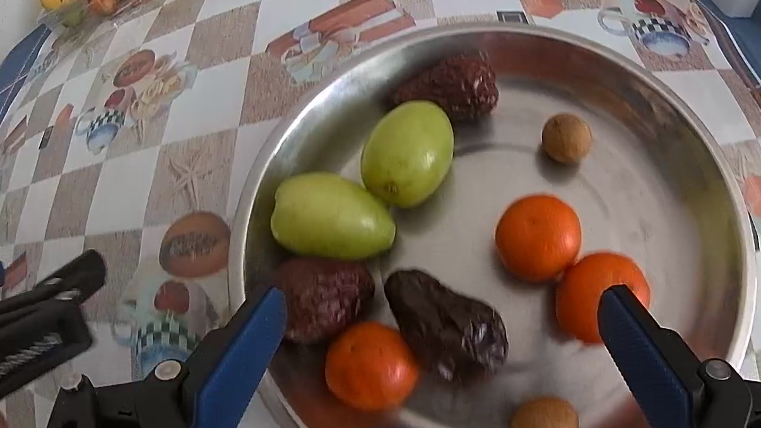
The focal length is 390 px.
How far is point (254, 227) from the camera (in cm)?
14.8
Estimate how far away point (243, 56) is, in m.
0.235
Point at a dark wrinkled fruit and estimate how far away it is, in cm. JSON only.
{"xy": [457, 336], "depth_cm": 11.9}
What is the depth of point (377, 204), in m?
0.157
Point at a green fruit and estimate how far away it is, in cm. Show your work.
Pixel: (407, 154)
Edge pixels: (382, 200), (437, 104)
Size in pixels = √((437 - 382)² + (200 - 104)²) = 111 px
Real size ≈ 4.8 cm
Depth = focal length · real size / size in pixels = 390 · 4.8 / 111 = 16.9 cm
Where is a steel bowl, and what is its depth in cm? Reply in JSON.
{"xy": [653, 194], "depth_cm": 17.4}
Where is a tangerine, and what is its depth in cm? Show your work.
Pixel: (537, 237)
Edge pixels: (506, 268), (569, 205)
Size in pixels = √((569 - 506)² + (268 - 205)²) = 89 px
Real size ≈ 3.5 cm
Depth = focal length · real size / size in pixels = 390 · 3.5 / 89 = 15.3 cm
